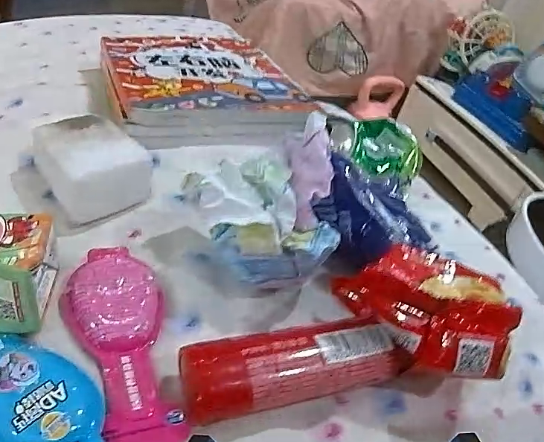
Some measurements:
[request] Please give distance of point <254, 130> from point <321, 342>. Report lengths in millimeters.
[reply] 207
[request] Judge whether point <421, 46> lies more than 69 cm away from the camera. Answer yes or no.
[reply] Yes
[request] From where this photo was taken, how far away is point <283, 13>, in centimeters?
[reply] 129.7
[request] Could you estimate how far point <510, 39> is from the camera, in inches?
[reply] 53.9
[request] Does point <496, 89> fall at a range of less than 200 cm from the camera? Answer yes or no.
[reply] Yes
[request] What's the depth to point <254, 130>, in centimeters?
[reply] 34.2
